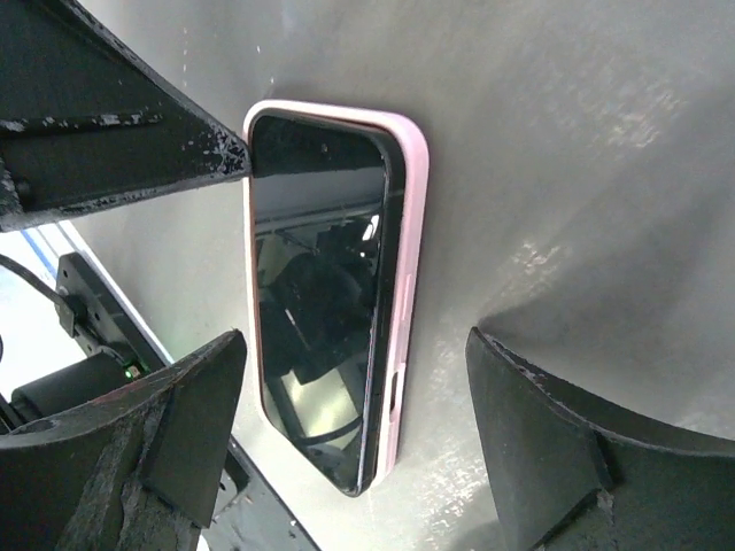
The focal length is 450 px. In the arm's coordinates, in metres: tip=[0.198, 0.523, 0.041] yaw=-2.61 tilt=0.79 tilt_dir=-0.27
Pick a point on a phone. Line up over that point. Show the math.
Phone: pixel (322, 286)
Spot straight below the gripper: (367, 333)
Error right in the image ≈ -0.020 m
Error up in the image ≈ 0.012 m
Image right, in the arm's axes = (cos(yaw), sin(yaw)) = (cos(-2.61), sin(-2.61)) = (-0.862, -0.507)
Image up, in the arm's axes = (-sin(yaw), cos(yaw)) = (0.507, -0.862)
Move = error right * image right + error up * image up = -0.020 * (-0.862, -0.507) + 0.012 * (0.507, -0.862) = (0.023, 0.000) m
Goal = tip + move = (0.198, 0.523) + (0.023, 0.000) = (0.221, 0.523) m
Length of the move = sqrt(0.023^2 + 0.000^2) = 0.023 m
Lined up before moving (within 0.02 m)? 0.023 >= 0.02, so no
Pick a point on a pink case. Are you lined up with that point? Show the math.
Pink case: pixel (412, 218)
Spot straight below the gripper: (367, 333)
Error right in the image ≈ 0.013 m
Error up in the image ≈ 0.040 m
Image right, in the arm's axes = (cos(yaw), sin(yaw)) = (cos(-2.61), sin(-2.61)) = (-0.862, -0.507)
Image up, in the arm's axes = (-sin(yaw), cos(yaw)) = (0.507, -0.862)
Move = error right * image right + error up * image up = 0.013 * (-0.862, -0.507) + 0.040 * (0.507, -0.862) = (0.009, -0.041) m
Goal = tip + move = (0.198, 0.523) + (0.009, -0.041) = (0.207, 0.482) m
Length of the move = sqrt(0.009^2 + (-0.041)^2) = 0.042 m
Lined up (within 0.02 m)? 0.042 >= 0.02, so no
